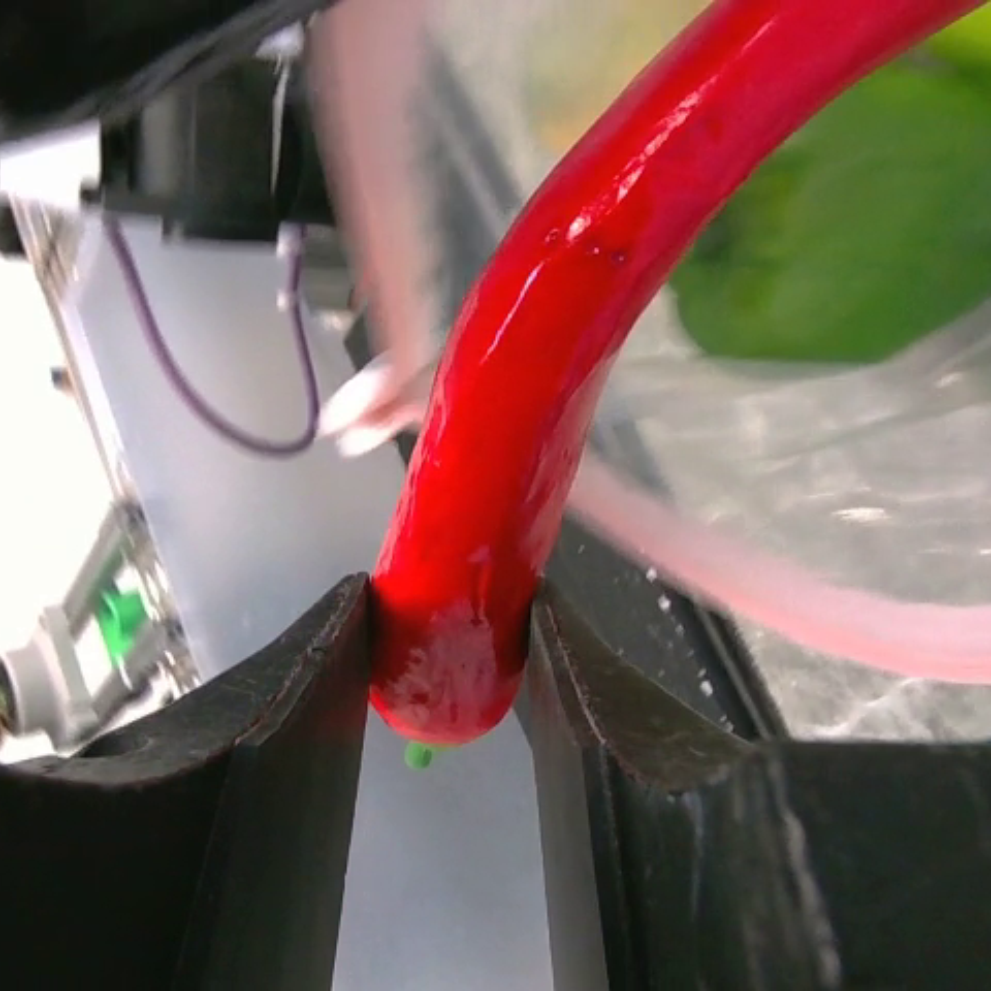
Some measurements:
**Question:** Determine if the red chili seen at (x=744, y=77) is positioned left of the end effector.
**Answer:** nope

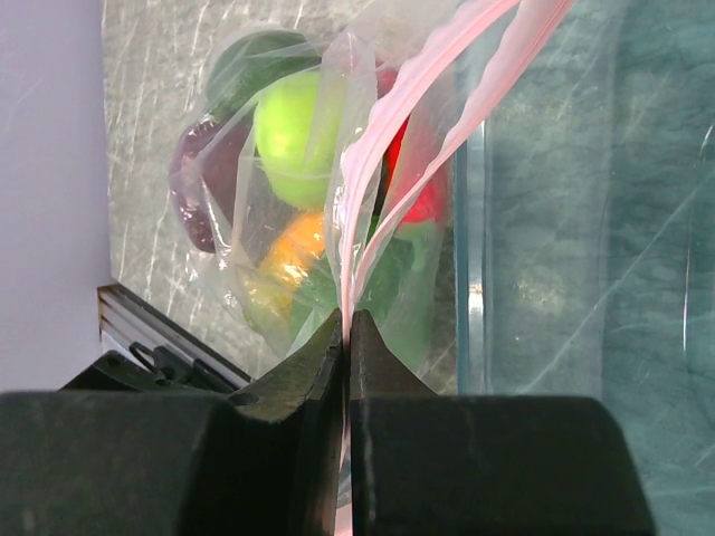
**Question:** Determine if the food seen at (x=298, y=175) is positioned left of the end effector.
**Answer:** yep

